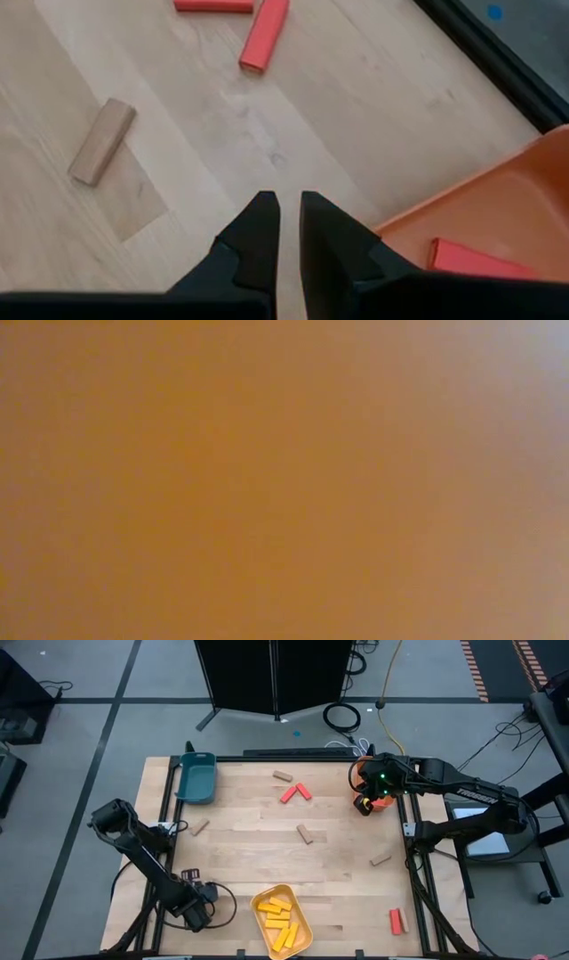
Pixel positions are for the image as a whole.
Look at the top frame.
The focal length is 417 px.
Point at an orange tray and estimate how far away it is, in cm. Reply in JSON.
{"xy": [545, 196], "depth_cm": 33.5}
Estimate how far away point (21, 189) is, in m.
0.36
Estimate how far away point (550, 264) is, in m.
0.33
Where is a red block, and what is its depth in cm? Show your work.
Location: (474, 258)
Edge pixels: (433, 253), (525, 266)
Apparent size = sqrt((525 - 433)^2 + (266 - 253)^2) = 93 px
Physical size ≈ 7.4 cm
Distance = focal length * physical size / apparent size = 417 * 7.4 / 93 = 33.2 cm
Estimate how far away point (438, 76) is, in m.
0.38
